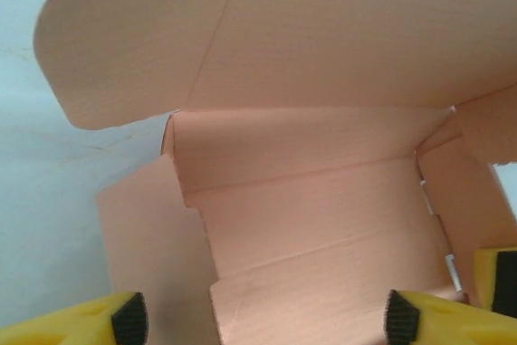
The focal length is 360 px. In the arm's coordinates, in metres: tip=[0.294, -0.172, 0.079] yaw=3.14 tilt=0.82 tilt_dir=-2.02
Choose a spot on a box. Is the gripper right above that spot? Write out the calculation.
Box: pixel (332, 232)
Going straight down, the gripper lands at: (203, 297)
Error right in the picture ≈ 0.066 m
Error up in the picture ≈ 0.029 m
Picture right, in the arm's axes = (cos(yaw), sin(yaw)) = (cos(3.14), sin(3.14)) = (-1.000, 0.002)
Picture up, in the arm's axes = (-sin(yaw), cos(yaw)) = (-0.002, -1.000)
Move = error right × picture right + error up × picture up = 0.066 × (-1.000, 0.002) + 0.029 × (-0.002, -1.000) = (-0.066, -0.029) m
Goal = tip + move = (0.294, -0.172) + (-0.066, -0.029) = (0.228, -0.201) m
Distance to move = √((-0.066)² + (-0.029)²) = 0.072 m
Lined up (within 0.02 m)? 0.072 ≥ 0.02, so no
